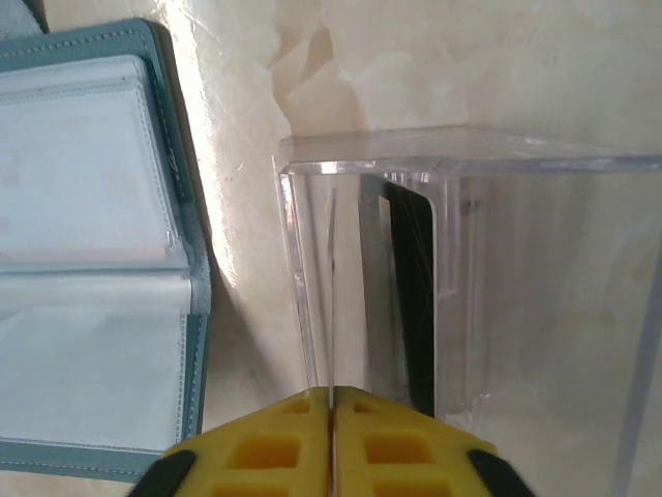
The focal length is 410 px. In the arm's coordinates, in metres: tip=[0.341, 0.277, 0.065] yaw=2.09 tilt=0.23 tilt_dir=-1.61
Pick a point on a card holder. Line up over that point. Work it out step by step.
Card holder: at (107, 292)
Going straight down, the gripper lands at: (361, 310)
Offset right in the picture ≈ -0.096 m
Offset up in the picture ≈ 0.000 m
Picture right, in the arm's axes = (cos(yaw), sin(yaw)) = (cos(2.09), sin(2.09)) = (-0.496, 0.868)
Picture up, in the arm's axes = (-sin(yaw), cos(yaw)) = (-0.868, -0.496)
Move = offset right × picture right + offset up × picture up = -0.096 × (-0.496, 0.868) + 0.000 × (-0.868, -0.496) = (0.048, -0.083) m
Goal = tip + move = (0.341, 0.277) + (0.048, -0.083) = (0.389, 0.194) m
Distance to move = √(0.048² + (-0.083)²) = 0.096 m
Already lined up (within 0.02 m)? 0.096 ≥ 0.02, so no
